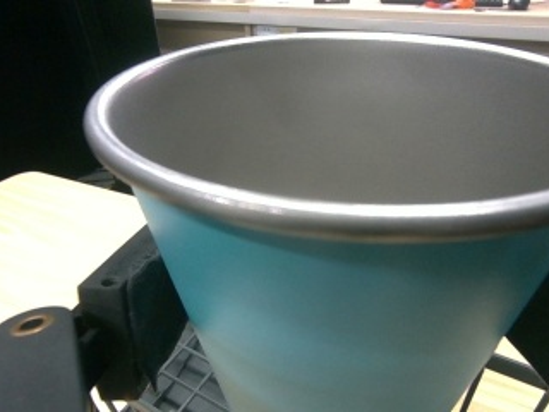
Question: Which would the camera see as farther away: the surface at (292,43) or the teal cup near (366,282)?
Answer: Farther: the surface at (292,43)

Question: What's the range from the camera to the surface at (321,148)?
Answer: It's about 0.114 metres away.

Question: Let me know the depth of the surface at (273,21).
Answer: Maybe 1.411 metres.

